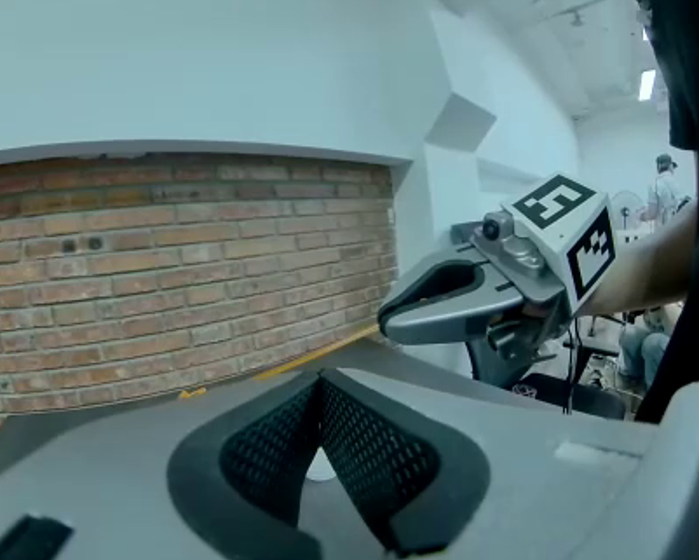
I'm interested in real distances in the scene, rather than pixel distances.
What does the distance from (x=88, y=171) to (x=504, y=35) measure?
3272mm

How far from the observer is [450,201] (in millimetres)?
1025

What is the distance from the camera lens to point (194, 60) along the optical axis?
45.0 centimetres

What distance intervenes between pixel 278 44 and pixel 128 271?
788 millimetres

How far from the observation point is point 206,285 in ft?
2.267

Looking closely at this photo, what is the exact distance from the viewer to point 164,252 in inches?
24.02

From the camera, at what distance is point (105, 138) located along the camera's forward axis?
0.378m

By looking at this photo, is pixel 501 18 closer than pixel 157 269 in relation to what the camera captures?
No

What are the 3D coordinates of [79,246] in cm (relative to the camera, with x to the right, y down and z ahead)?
(-68.0, -5.5, 46.8)

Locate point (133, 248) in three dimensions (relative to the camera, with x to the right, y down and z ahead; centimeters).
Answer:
(-56.5, -6.4, 55.8)

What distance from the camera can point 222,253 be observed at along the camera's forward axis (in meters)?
0.708

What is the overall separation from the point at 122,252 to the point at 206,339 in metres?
0.339

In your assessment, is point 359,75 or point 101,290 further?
point 359,75

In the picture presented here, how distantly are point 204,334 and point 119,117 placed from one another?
61.2 cm

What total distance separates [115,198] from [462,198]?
4.115ft

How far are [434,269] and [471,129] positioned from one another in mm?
1086

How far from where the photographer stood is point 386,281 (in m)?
1.121

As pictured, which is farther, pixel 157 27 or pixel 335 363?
pixel 335 363

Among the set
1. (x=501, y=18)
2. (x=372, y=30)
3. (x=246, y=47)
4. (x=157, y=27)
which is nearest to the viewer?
(x=157, y=27)

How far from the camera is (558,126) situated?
2.525 metres

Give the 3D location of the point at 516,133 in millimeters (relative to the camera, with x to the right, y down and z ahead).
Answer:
(1320, -1066, 1664)

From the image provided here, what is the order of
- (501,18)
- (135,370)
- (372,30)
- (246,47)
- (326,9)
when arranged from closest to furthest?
1. (246,47)
2. (135,370)
3. (326,9)
4. (372,30)
5. (501,18)

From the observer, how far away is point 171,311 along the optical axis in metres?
0.640
